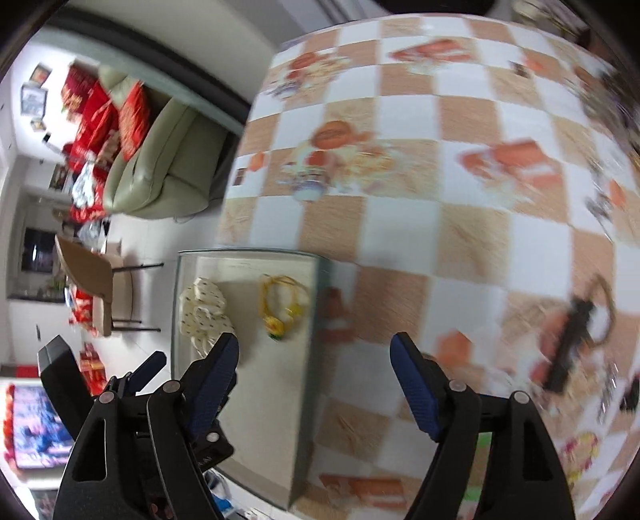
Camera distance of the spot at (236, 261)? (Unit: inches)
about 11.2 in
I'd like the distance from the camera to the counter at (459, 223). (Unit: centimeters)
about 17.4 cm
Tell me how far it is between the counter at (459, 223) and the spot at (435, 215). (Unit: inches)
about 0.9 in
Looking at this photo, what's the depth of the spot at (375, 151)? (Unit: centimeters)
about 21.5 cm
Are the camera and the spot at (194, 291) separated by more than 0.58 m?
no
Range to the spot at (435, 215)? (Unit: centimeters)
about 18.5 cm
